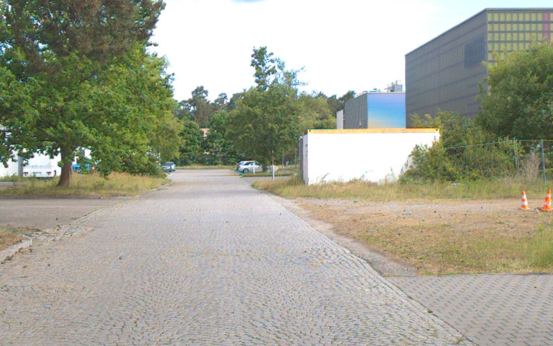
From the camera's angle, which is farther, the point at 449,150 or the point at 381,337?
the point at 449,150

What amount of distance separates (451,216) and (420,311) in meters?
13.4

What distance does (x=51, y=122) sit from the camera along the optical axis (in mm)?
40220

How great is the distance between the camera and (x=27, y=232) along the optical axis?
17.7 m

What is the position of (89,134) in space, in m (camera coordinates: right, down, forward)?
(-8.01, -1.58, 35.42)

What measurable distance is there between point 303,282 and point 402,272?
169cm

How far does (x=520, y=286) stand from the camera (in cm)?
1006

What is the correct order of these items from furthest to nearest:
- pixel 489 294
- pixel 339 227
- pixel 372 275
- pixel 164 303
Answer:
pixel 339 227 > pixel 372 275 > pixel 489 294 > pixel 164 303

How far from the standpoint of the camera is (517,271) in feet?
37.2

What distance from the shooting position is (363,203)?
28.1 m

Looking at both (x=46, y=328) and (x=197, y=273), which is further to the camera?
(x=197, y=273)

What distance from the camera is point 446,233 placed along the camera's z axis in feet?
55.6

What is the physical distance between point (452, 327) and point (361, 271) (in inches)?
144

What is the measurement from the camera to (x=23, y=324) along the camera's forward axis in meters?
7.94

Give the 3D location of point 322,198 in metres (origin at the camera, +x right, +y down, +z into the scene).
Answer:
(1.78, 0.93, 32.15)

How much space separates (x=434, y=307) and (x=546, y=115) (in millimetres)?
30583

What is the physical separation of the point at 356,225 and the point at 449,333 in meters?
12.0

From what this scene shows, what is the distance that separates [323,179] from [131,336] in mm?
31382

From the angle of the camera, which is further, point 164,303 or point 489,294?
point 489,294

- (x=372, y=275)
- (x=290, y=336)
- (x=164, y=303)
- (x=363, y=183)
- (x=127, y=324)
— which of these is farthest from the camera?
(x=363, y=183)

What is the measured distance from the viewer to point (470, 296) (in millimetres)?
9567

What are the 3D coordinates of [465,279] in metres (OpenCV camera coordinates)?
(2.41, 1.30, 10.77)

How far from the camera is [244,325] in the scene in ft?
25.4
